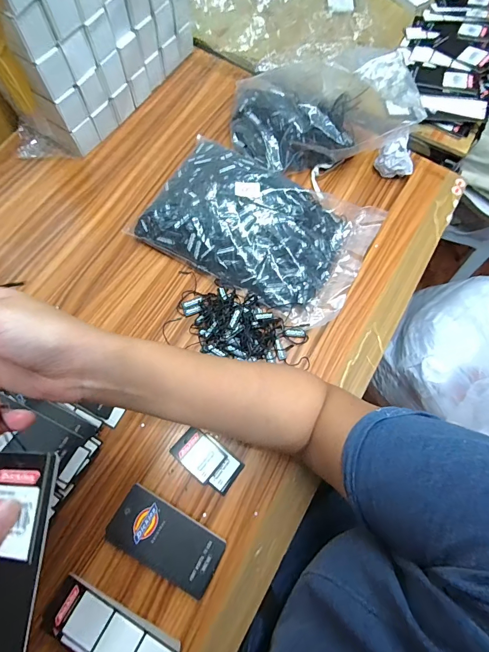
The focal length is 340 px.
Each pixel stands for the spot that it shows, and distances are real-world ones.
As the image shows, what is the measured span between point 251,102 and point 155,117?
0.153 metres

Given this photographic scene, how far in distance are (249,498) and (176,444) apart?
0.098m

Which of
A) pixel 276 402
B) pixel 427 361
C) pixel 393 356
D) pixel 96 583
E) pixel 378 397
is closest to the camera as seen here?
pixel 276 402

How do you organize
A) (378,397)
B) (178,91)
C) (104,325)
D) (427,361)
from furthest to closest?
1. (378,397)
2. (427,361)
3. (178,91)
4. (104,325)

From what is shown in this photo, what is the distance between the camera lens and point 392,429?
0.240 meters

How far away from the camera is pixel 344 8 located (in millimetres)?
613

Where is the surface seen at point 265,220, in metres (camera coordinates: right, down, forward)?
(0.026, -0.130, 0.419)

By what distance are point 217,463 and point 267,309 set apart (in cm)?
18.7

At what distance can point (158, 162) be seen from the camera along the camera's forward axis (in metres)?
0.509

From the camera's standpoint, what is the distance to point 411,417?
25.5cm

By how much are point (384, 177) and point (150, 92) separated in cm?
38.5

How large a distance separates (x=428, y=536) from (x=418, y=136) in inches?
21.85

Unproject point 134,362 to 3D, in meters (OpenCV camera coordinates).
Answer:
(-0.072, 0.024, 0.223)

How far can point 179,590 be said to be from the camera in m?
0.332

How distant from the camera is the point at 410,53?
57.2 centimetres

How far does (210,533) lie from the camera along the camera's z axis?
1.099 feet

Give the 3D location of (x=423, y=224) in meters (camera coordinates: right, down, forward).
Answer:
(0.255, -0.144, 0.484)

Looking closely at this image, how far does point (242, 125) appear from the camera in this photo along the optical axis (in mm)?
492

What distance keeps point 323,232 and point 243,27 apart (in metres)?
0.388

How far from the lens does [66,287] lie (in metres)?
0.426

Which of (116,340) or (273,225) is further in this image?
(273,225)

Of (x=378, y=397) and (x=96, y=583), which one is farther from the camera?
(x=378, y=397)
